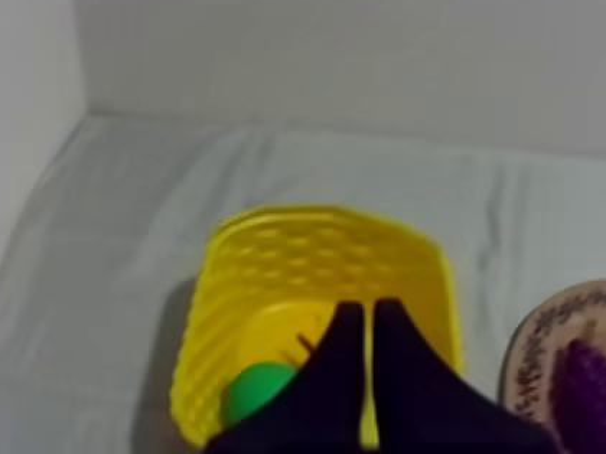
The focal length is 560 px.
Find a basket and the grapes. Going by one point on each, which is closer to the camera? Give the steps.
Basket: pixel (303, 265), depth ≈ 50.6 cm
Grapes: pixel (598, 394), depth ≈ 42.2 cm
Depths: 42.2 < 50.6
Answer: grapes
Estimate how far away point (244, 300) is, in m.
0.49
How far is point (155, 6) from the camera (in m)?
0.65
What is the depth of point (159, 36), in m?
0.67
